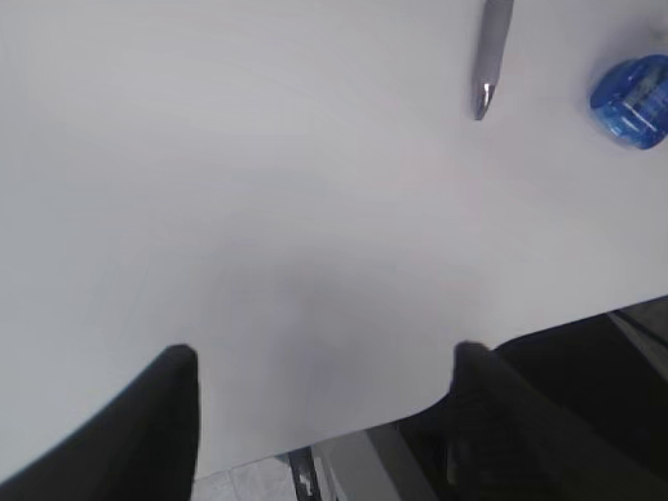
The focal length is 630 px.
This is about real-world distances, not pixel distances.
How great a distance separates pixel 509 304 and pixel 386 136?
0.10 metres

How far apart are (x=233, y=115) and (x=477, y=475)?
0.21 metres

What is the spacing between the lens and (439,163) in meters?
0.30

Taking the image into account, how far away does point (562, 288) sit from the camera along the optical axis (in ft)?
1.07

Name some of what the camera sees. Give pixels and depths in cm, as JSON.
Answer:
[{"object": "grey pen", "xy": [495, 31], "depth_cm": 28.7}]

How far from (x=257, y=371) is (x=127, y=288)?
72mm

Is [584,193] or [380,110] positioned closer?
[380,110]

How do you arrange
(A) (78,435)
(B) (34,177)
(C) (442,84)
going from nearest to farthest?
(A) (78,435) → (B) (34,177) → (C) (442,84)

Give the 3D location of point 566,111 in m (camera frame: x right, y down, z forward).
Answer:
(0.112, -0.067, 0.309)

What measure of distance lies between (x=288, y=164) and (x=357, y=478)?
1.507ft

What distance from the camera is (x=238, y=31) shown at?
27.6 centimetres

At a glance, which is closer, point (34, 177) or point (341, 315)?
point (34, 177)

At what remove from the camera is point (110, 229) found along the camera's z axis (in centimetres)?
28.2

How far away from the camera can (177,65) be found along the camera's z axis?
27.4 centimetres

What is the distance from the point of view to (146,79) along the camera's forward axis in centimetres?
27.3

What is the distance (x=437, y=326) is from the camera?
31.8 cm

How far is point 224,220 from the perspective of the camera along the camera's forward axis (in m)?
0.29

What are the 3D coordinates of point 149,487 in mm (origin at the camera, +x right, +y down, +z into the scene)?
(-26, 33, 91)
